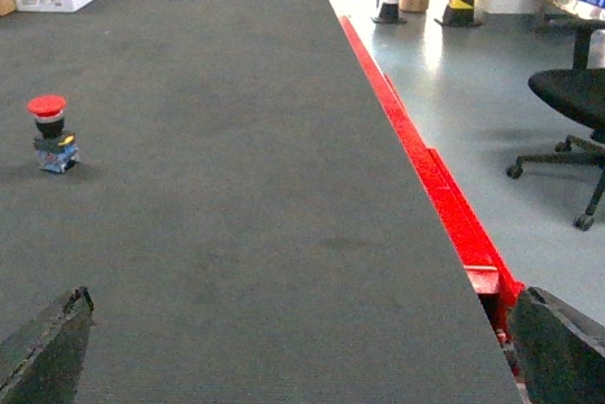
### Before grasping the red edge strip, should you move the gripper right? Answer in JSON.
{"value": true}

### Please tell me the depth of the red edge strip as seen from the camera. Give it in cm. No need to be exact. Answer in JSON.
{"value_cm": 45}

